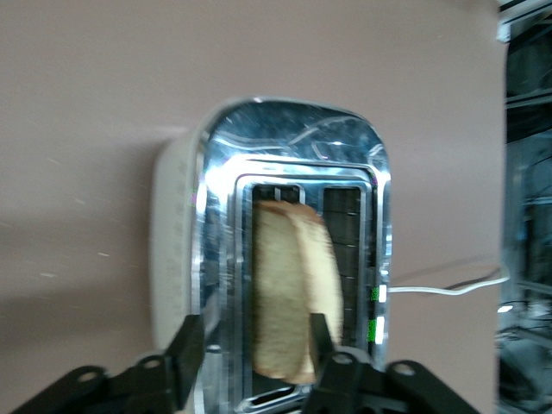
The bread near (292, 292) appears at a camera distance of 199 millimetres.
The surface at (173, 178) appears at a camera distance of 226 millimetres.
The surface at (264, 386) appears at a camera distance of 210 millimetres.
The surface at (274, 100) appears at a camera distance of 198 millimetres.
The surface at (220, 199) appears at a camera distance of 186 millimetres.
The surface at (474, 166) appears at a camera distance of 586 millimetres.
